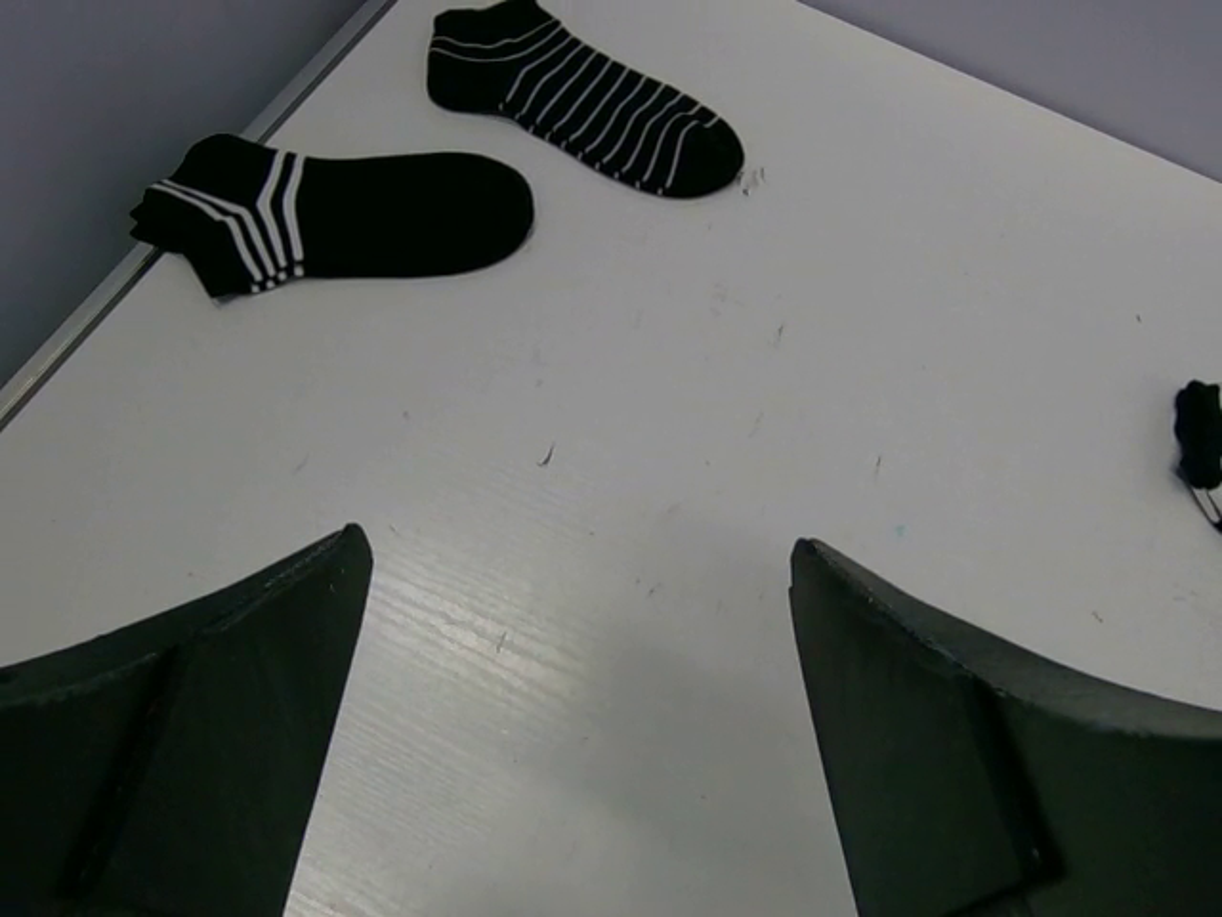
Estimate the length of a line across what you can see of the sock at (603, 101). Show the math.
Real size ≈ 19.7 cm
Edge pixels: (433, 30), (742, 160)
Size in pixels = sqrt((742 - 433)^2 + (160 - 30)^2) = 335 px
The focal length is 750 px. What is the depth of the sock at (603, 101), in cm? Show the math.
Distance = focal length * real size / size in pixels = 750 * 19.7 / 335 = 44.1 cm
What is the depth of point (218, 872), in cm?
9.4
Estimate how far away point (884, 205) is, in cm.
44.4
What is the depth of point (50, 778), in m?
0.065
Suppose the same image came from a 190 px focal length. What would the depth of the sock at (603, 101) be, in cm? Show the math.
Distance = focal length * real size / size in pixels = 190 * 19.7 / 335 = 11.2 cm
